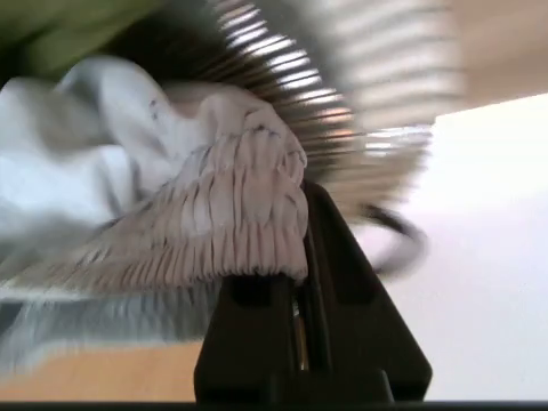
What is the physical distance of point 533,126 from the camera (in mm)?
648

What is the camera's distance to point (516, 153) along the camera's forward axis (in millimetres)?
665

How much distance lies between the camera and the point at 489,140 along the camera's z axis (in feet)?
2.31

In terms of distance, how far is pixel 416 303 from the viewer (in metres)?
0.71
